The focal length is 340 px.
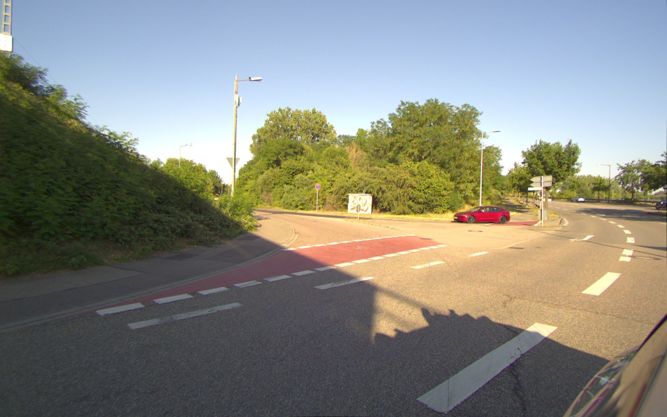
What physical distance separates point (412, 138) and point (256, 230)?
136ft

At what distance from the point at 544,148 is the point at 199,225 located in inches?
1486

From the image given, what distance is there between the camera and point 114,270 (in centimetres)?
694

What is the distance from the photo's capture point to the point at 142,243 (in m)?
8.90

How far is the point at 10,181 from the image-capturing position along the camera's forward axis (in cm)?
696

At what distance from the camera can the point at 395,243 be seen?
12.4m

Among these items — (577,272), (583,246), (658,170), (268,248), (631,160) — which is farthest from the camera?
(631,160)

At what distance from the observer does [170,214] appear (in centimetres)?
1107

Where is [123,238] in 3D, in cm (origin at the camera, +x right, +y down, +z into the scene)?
(-510, 82, 854)

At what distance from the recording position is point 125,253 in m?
8.07

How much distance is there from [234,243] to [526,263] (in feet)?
27.8

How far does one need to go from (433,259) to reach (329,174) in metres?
34.4

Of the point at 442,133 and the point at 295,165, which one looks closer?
the point at 442,133

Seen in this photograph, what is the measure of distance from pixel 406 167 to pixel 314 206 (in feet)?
37.7

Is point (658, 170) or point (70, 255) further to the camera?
point (658, 170)

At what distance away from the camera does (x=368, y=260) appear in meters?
8.92

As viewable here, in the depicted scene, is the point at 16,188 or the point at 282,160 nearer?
the point at 16,188

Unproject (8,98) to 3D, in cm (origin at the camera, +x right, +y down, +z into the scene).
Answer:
(-893, -284, 959)

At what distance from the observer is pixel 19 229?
272 inches

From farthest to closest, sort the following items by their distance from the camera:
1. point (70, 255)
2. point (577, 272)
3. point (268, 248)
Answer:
point (268, 248)
point (577, 272)
point (70, 255)

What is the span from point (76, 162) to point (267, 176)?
3787cm

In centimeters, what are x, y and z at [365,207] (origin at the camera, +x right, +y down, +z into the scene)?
(395, 33, 3672)

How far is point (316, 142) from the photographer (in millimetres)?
78464
